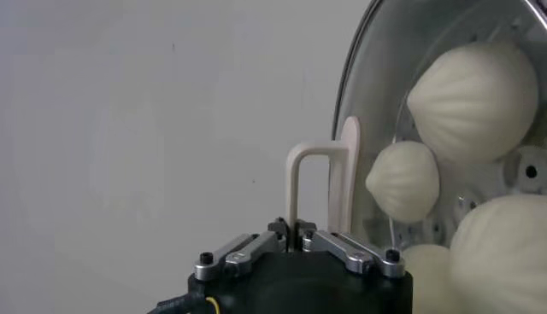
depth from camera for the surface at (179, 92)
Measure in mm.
468

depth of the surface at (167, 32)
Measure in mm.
449

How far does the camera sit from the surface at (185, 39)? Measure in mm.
452

